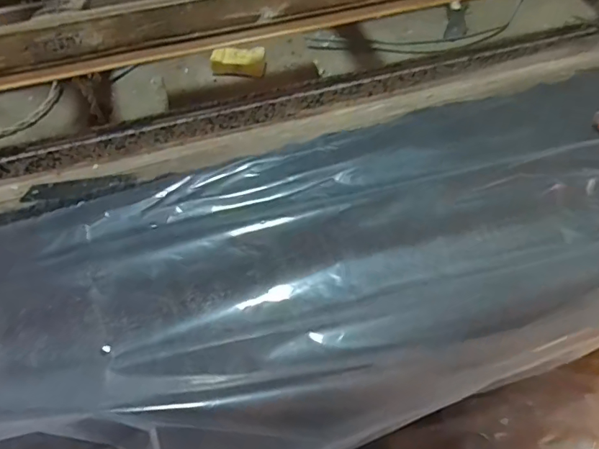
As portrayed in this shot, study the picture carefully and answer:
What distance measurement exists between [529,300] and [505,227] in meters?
0.06

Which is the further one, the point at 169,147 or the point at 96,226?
the point at 169,147

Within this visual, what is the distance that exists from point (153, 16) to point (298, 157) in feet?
0.52

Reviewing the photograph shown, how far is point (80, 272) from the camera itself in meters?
0.35

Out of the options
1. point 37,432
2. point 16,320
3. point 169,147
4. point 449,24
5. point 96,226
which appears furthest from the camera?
point 449,24

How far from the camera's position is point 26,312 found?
336 mm

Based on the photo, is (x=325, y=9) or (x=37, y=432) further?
(x=325, y=9)

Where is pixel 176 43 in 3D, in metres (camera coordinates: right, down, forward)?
(-0.094, -0.139, 0.347)

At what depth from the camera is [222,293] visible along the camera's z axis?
13.51 inches

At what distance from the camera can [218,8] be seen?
335mm

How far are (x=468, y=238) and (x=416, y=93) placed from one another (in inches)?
6.51

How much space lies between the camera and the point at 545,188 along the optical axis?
0.38 meters

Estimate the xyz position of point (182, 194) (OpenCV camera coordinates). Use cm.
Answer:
(-10.0, -2.5, 38.5)

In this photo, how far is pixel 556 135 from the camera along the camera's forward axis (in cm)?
40.5

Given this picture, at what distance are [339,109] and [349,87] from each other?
0.94 inches

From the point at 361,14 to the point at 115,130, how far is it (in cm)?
23.3

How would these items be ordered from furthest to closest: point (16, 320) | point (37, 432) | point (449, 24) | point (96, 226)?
point (449, 24)
point (96, 226)
point (16, 320)
point (37, 432)

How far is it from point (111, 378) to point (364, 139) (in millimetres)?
281

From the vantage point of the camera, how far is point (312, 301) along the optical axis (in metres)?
0.34

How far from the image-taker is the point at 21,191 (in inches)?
15.62

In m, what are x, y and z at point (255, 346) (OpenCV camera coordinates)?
(-0.031, 0.086, 0.319)

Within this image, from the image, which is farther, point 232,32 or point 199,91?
point 199,91

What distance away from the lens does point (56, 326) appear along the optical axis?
330 mm
